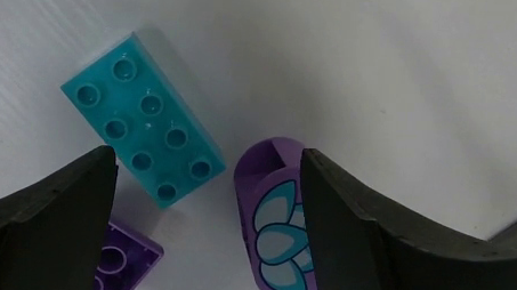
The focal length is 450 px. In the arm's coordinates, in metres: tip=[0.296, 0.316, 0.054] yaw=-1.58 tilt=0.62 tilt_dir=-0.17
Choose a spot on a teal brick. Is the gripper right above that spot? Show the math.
Teal brick: at (143, 118)
Going straight down, the gripper lands at: (201, 133)
Offset right in the picture ≈ -0.022 m
Offset up in the picture ≈ 0.007 m
Picture right, in the arm's axes = (cos(yaw), sin(yaw)) = (cos(-1.58), sin(-1.58)) = (-0.009, -1.000)
Picture up, in the arm's axes = (-sin(yaw), cos(yaw)) = (1.000, -0.009)
Move = offset right × picture right + offset up × picture up = -0.022 × (-0.009, -1.000) + 0.007 × (1.000, -0.009) = (0.007, 0.022) m
Goal = tip + move = (0.296, 0.316) + (0.007, 0.022) = (0.303, 0.338) m
Length of the move = √(0.007² + 0.022²) = 0.023 m
Lined up (within 0.02 m)? 0.023 ≥ 0.02, so no
